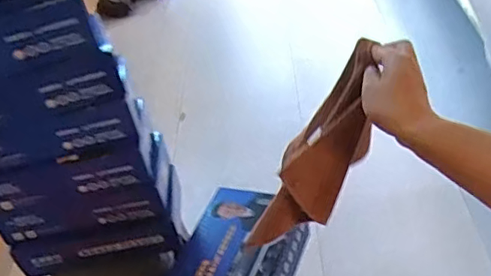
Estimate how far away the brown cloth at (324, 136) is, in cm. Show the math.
Edges: (374, 41), (255, 247)
Real span ≈ 33.9 cm
Span in pixels = √((374 - 255)² + (247 - 41)²) = 238 px
Focal length ≈ 550 px
Depth = focal length · real span / span in pixels = 550 · 33.9 / 238 = 78.3 cm
